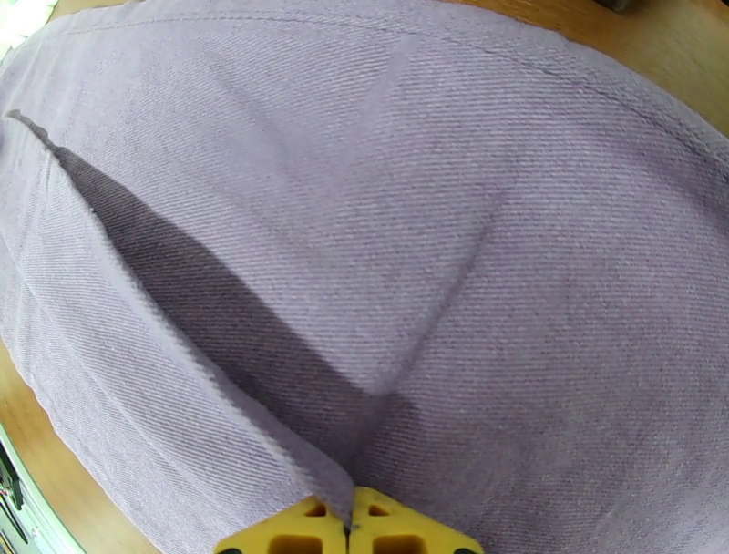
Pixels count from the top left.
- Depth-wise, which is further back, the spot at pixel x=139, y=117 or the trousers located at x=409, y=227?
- the spot at pixel x=139, y=117
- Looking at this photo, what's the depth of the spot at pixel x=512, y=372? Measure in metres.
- roughly 0.085m
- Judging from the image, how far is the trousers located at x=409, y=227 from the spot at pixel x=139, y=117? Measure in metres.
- roughly 0.113m
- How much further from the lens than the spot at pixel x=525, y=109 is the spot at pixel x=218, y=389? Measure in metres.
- roughly 0.021m
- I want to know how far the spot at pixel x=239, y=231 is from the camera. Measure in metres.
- roughly 0.105m
